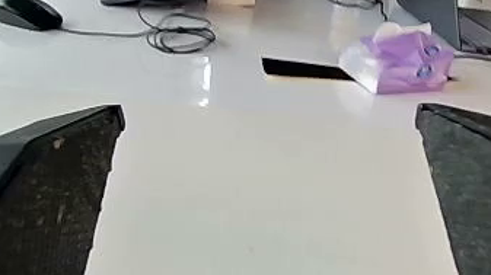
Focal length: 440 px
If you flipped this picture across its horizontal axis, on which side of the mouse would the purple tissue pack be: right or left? right
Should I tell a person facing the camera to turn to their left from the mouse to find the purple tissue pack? yes
